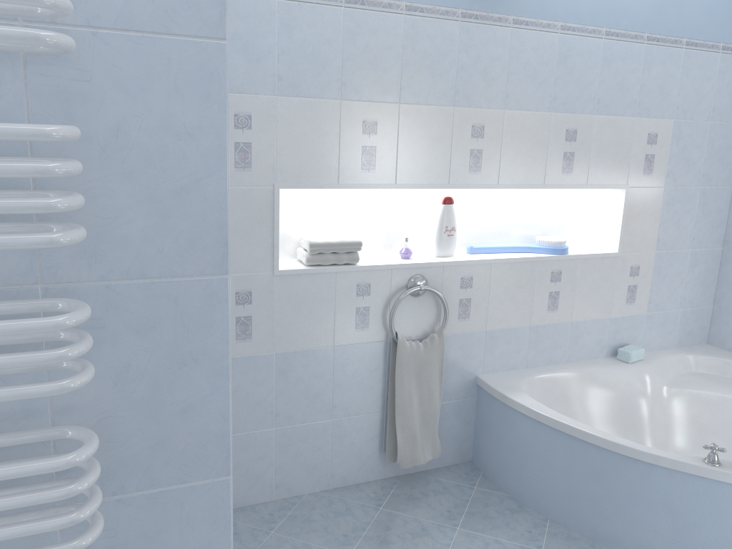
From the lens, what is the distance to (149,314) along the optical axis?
0.92 meters

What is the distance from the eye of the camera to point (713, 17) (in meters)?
3.10

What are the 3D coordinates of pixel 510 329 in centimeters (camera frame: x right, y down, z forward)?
(69, 26, 302)

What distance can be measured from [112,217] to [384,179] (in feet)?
5.90

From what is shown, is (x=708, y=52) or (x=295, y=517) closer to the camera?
(x=295, y=517)

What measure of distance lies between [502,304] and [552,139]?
2.59ft

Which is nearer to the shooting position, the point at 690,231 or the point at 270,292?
the point at 270,292

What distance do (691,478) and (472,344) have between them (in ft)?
3.40

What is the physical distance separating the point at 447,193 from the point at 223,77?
84.0 inches

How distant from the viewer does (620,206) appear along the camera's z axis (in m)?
3.14

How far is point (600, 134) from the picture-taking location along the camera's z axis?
2978mm

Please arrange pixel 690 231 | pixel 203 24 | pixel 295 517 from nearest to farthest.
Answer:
pixel 203 24
pixel 295 517
pixel 690 231

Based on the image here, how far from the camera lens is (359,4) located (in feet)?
7.84

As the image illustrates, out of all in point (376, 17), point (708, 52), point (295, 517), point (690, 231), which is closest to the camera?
point (376, 17)

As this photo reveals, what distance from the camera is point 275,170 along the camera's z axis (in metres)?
2.40

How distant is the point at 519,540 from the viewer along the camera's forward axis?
2.50 metres

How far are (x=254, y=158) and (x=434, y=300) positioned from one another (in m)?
1.01

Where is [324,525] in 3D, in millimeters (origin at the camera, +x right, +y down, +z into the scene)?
(-168, 1010, 2548)

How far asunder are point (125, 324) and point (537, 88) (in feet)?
7.71

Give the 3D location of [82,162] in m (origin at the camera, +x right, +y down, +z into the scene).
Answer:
(-0.37, -0.15, 0.84)

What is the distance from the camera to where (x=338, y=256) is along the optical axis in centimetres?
260

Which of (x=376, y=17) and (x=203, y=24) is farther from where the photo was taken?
(x=376, y=17)

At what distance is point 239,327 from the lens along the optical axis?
2.48m
